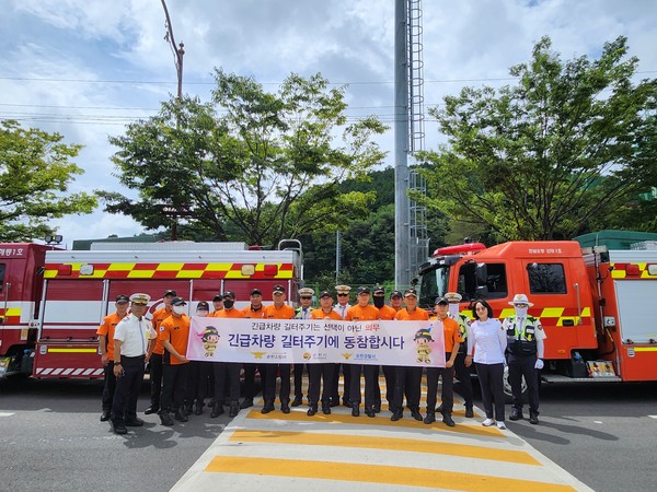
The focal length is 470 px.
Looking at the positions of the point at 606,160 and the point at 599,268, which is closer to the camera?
the point at 599,268

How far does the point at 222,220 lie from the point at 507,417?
12967 mm

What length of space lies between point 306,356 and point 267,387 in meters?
0.80

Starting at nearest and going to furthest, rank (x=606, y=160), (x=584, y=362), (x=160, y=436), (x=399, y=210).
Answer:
(x=160, y=436) → (x=584, y=362) → (x=606, y=160) → (x=399, y=210)

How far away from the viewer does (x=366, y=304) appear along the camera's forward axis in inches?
300

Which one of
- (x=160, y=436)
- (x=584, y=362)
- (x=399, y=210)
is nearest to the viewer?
(x=160, y=436)

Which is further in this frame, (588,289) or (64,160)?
(64,160)

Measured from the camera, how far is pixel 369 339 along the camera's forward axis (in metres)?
7.38

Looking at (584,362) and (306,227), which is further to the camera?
(306,227)

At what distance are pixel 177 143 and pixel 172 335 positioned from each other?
9.59 m

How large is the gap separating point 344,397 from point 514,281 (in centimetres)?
374

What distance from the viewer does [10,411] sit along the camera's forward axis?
777cm

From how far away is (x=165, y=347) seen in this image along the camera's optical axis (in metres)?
6.97

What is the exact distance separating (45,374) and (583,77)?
15174mm

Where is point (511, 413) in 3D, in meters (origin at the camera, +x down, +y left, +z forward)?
(2.75, -3.00, 7.71)

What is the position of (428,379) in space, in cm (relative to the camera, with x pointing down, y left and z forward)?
(198, -148, 696)

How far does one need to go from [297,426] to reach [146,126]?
40.3ft

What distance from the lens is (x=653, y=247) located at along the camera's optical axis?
30.0ft

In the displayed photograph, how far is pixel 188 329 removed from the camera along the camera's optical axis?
739cm

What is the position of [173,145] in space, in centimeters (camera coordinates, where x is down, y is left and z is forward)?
(-326, 504, 1533)

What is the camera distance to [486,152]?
1488 centimetres

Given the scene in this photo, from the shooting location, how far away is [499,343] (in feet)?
22.6

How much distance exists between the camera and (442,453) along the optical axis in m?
5.56
